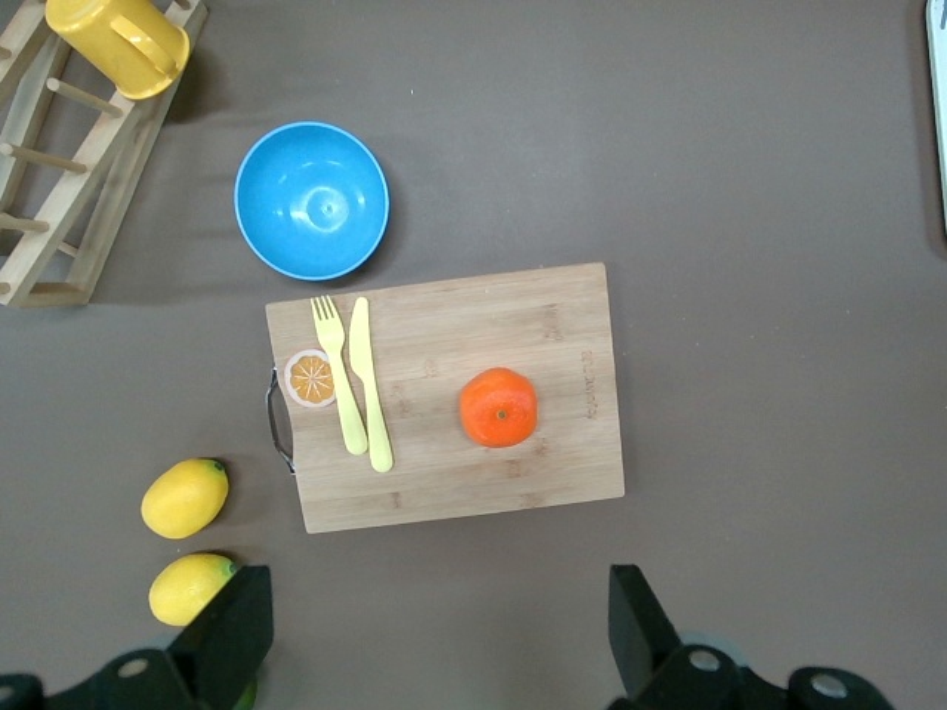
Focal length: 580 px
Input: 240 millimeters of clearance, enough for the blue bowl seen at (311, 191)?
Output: yes
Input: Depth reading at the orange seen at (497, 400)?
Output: 504 millimeters
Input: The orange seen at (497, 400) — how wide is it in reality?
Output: 69 millimeters
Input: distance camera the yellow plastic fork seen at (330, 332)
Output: 546 millimeters
